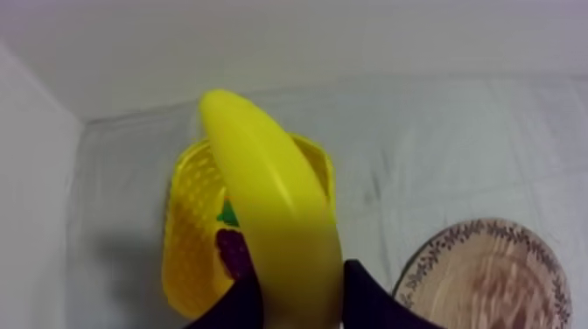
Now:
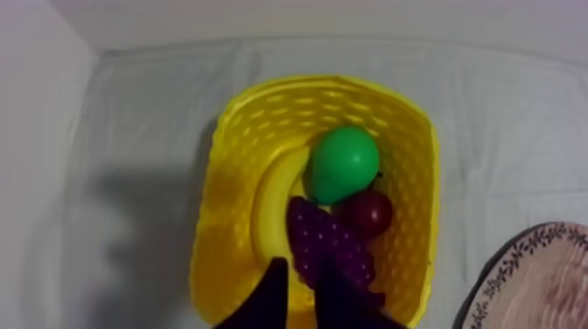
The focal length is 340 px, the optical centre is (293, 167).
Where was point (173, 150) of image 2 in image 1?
[148, 196]
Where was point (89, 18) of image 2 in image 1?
[74, 95]
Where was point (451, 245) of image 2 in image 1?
[371, 249]
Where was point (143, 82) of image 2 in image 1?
[120, 144]
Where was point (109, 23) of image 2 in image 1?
[90, 98]
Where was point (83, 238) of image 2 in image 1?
[82, 269]
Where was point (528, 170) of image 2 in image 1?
[440, 179]
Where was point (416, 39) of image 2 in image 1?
[333, 86]
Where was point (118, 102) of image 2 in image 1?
[103, 161]
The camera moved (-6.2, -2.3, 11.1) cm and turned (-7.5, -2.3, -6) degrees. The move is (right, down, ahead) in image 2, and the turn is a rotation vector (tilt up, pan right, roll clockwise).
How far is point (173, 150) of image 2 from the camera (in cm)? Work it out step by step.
Match in image 1: (148, 196)
Lens distortion: too large to triangulate
Estimated depth: about 39.4 cm
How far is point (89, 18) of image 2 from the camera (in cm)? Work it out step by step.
Match in image 1: (74, 95)
Lens distortion: too large to triangulate
Estimated depth: about 35.8 cm
